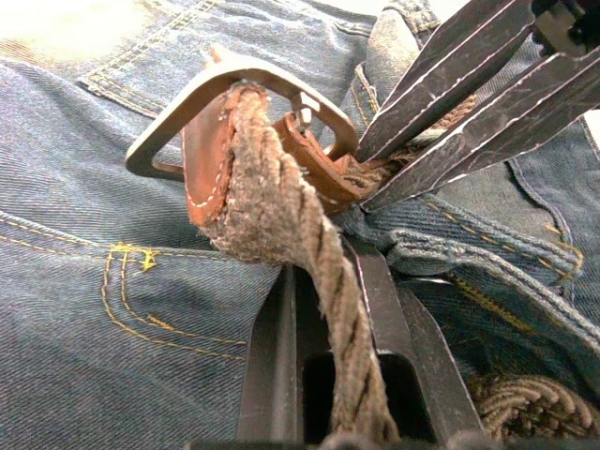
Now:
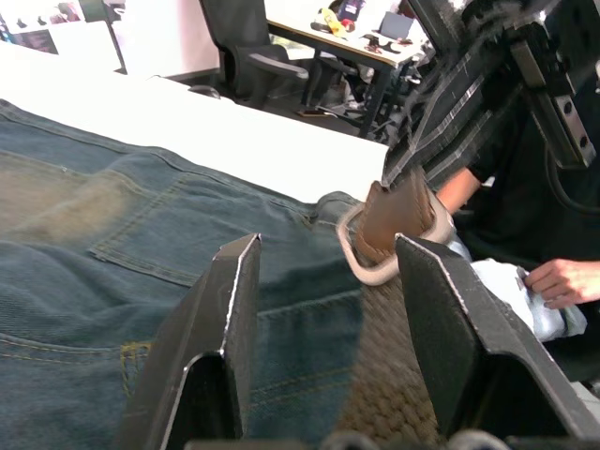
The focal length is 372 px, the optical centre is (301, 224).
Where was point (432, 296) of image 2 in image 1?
on the gripper
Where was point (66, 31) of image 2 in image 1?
out of view
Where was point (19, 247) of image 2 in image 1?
out of view
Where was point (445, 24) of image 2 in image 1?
out of view
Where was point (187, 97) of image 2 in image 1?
out of view
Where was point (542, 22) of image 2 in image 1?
out of view
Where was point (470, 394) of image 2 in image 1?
on the gripper
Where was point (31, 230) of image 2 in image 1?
[3, 47]
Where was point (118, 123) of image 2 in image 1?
out of view
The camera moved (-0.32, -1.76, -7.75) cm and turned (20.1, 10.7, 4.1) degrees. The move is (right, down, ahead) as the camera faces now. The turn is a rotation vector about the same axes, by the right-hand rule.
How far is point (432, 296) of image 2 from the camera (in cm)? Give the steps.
In image 1: it moves with the camera, so can't triangulate
Estimated depth ≈ 7.6 cm
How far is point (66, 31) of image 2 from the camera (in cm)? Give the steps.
In image 1: out of view, so can't triangulate
Estimated depth ≈ 75.3 cm
